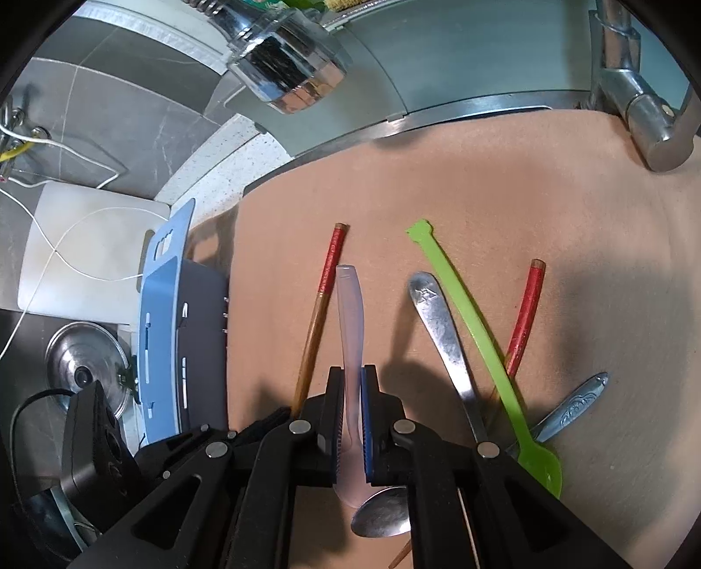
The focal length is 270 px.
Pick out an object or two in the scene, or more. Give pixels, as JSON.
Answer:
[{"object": "clear plastic spoon", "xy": [350, 315]}]

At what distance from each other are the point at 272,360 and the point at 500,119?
0.241 metres

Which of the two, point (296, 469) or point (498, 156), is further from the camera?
point (498, 156)

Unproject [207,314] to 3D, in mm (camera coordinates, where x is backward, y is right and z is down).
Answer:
(-252, -150, 11)

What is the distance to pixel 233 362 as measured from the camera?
245mm

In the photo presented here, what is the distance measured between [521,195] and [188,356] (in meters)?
0.292

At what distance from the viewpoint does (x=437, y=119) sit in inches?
7.03

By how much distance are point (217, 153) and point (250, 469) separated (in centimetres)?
45.7

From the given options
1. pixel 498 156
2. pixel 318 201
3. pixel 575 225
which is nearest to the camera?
pixel 575 225

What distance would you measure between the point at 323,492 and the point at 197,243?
14.64 inches

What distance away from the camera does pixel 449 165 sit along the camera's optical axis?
140 millimetres

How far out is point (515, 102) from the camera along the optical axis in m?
0.141

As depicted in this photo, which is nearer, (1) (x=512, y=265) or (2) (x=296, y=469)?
(2) (x=296, y=469)

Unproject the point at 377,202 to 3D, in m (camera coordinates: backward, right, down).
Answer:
(-0.167, 0.016, -0.066)

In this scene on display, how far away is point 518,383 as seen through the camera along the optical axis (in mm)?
110

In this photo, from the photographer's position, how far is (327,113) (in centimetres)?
20.4

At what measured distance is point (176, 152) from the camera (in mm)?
343

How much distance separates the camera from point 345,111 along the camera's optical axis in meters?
0.200
